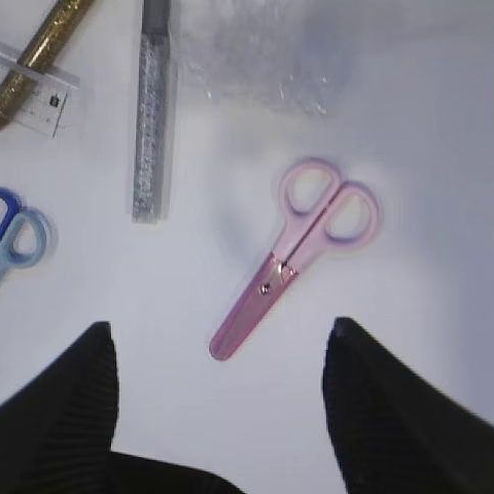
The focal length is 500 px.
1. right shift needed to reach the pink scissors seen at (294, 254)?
yes
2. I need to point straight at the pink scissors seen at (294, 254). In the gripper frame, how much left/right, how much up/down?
0.043 meters right and 0.049 meters down
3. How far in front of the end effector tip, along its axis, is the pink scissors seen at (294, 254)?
about 0.133 meters
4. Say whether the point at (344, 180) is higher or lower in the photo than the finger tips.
higher
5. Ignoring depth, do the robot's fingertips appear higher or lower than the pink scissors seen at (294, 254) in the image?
lower
